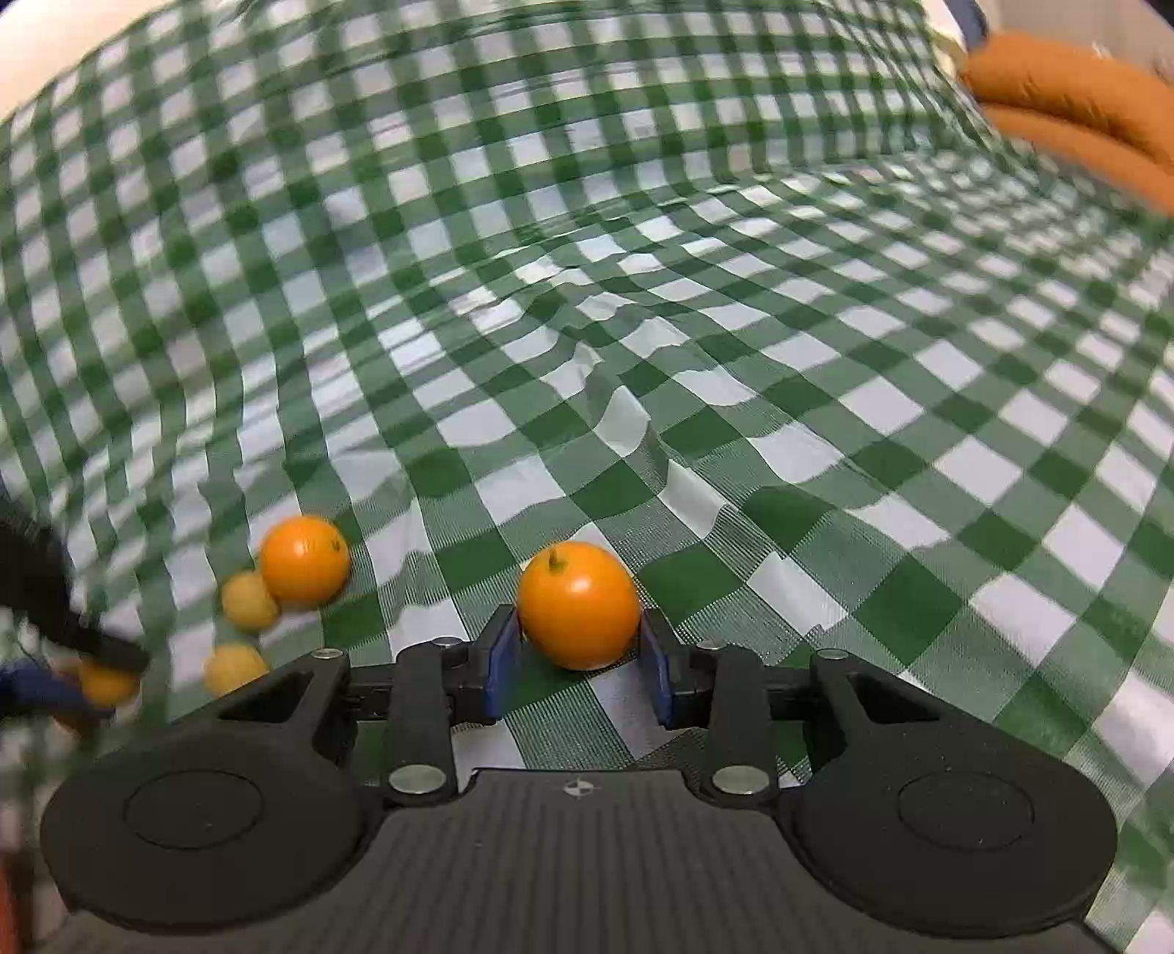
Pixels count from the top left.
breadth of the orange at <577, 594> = 3.3 cm
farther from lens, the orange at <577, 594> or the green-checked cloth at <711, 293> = the green-checked cloth
